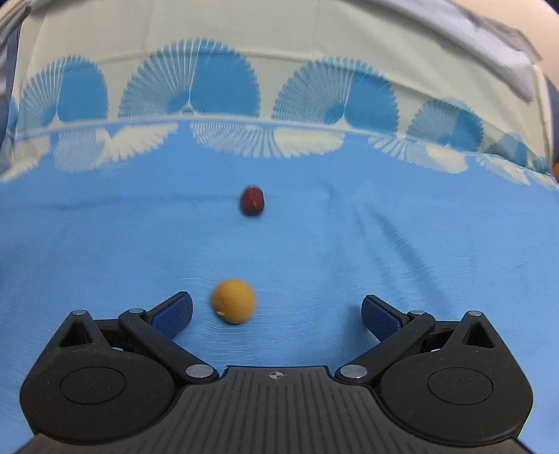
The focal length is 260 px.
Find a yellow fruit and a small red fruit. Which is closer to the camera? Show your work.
Yellow fruit: pixel (233, 298), depth: about 14.2 cm
Small red fruit: pixel (253, 197), depth: about 23.8 cm
Comparison: 14.2 < 23.8
Closer: yellow fruit
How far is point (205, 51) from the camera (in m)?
0.382
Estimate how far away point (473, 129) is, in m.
0.500
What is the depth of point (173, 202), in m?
0.248
